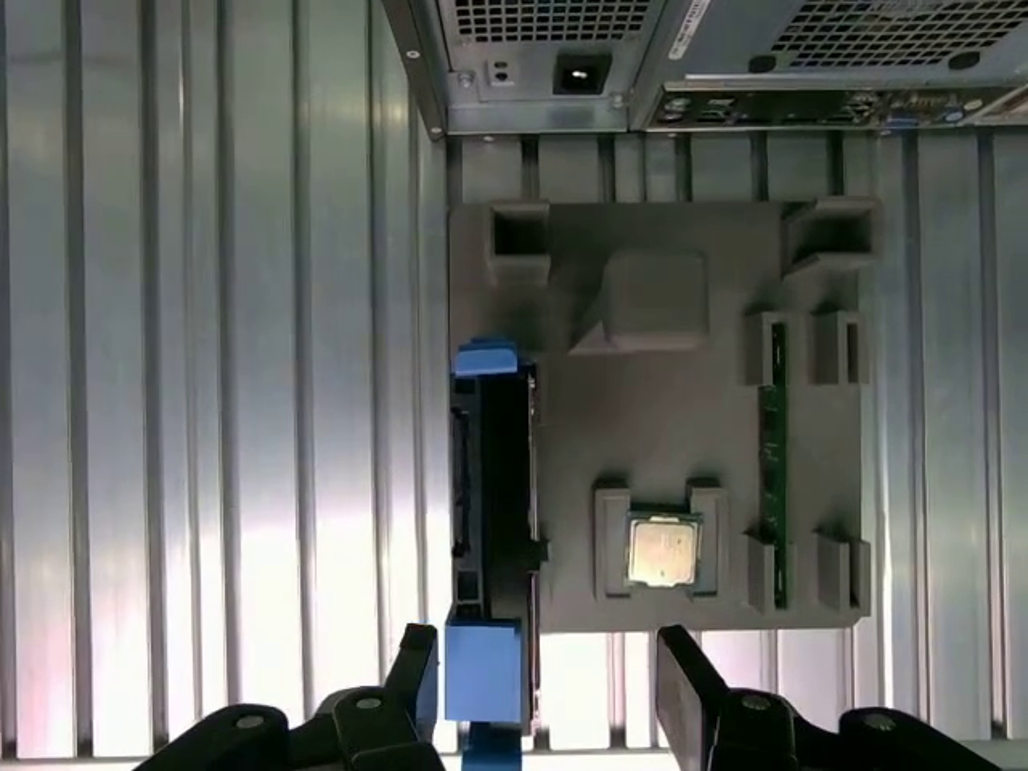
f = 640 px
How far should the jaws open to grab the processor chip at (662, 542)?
3.3 cm
